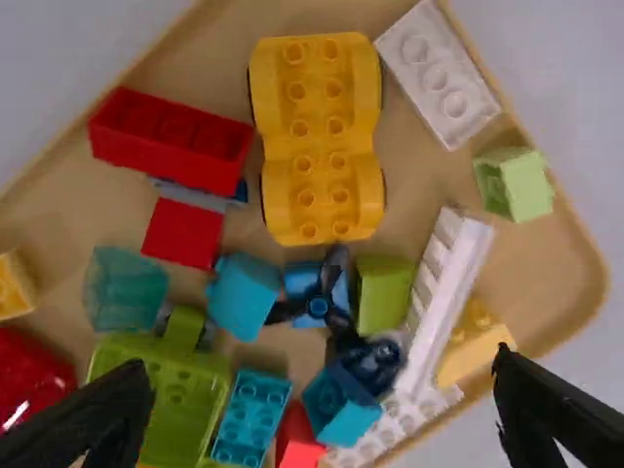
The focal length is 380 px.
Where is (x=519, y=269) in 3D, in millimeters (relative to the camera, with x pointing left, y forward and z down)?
(-118, 225, 19)

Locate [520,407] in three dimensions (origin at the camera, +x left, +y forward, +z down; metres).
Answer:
(-0.044, 0.083, 0.037)

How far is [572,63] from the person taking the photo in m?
0.198

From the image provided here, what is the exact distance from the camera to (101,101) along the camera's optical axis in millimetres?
185

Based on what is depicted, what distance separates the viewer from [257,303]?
0.191 meters

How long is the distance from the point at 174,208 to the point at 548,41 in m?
0.209

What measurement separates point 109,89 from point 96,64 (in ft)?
0.063

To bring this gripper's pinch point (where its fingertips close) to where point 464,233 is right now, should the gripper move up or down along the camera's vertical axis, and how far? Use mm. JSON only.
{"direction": "up", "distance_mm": 36}

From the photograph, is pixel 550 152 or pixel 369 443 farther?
pixel 369 443

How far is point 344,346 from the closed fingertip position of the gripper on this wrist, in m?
0.110

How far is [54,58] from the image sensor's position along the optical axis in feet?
0.614

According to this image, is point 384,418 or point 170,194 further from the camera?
point 384,418

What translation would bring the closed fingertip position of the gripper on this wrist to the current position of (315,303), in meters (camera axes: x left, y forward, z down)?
(0.003, 0.102, 0.000)

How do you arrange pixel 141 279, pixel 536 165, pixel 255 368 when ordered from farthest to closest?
pixel 255 368
pixel 141 279
pixel 536 165

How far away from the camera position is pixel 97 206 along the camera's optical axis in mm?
204

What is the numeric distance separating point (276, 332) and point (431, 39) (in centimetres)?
17.7

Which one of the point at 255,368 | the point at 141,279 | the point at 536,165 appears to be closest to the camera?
the point at 536,165

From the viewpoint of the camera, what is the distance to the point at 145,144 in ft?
0.543

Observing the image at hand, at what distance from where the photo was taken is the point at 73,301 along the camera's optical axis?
0.716 ft

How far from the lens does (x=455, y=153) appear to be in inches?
8.01

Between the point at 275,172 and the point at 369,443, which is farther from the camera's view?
the point at 369,443

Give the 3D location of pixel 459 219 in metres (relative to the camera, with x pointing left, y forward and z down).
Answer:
(-0.065, 0.179, -0.008)

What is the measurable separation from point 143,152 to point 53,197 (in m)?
0.075

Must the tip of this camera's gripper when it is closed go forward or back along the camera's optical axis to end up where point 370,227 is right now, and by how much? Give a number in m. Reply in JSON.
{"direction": "forward", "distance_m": 0.093}

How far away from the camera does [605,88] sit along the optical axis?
0.202 metres

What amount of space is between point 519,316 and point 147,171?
0.737ft

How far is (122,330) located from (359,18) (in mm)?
202
